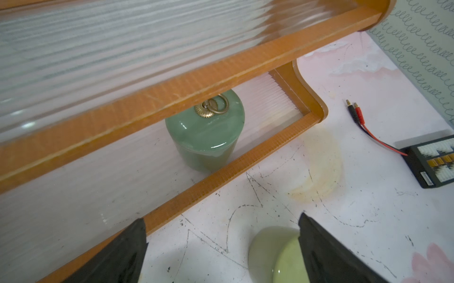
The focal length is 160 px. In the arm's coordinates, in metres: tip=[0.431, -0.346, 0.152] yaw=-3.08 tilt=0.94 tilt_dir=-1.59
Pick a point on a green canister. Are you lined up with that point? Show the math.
Green canister: pixel (205, 129)
Where the gripper would land, going straight down: (212, 224)
Gap right in the image ≈ -0.014 m
Gap up in the image ≈ 0.075 m
Image right, in the arm's axes = (cos(yaw), sin(yaw)) = (cos(-3.08), sin(-3.08)) = (-0.998, -0.062)
Image up, in the arm's axes = (-sin(yaw), cos(yaw)) = (0.062, -0.998)
Move = gap right × image right + gap up × image up = -0.014 × (-0.998, -0.062) + 0.075 × (0.062, -0.998) = (0.019, -0.074) m
New position = tip + move = (0.431, -0.346) + (0.019, -0.074) = (0.450, -0.420) m
Length of the move = √(0.019² + (-0.074)²) = 0.076 m
Lined up (within 0.02 m)? 0.076 ≥ 0.02, so no
